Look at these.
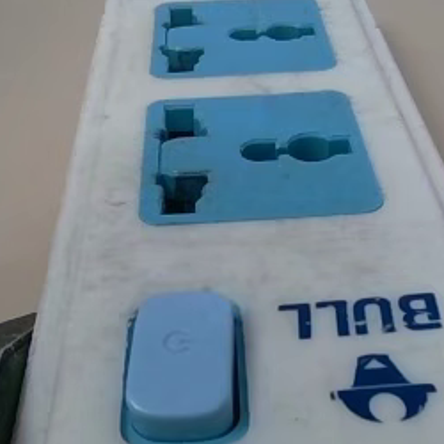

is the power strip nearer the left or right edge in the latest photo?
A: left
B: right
B
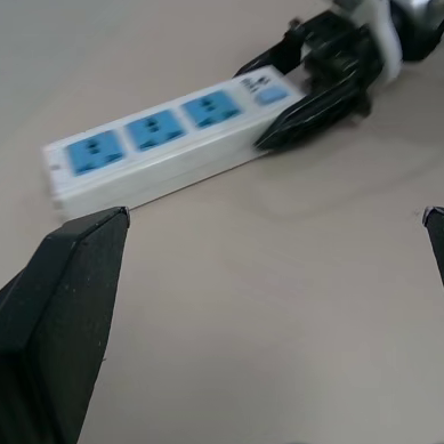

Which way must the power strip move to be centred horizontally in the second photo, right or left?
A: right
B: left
A
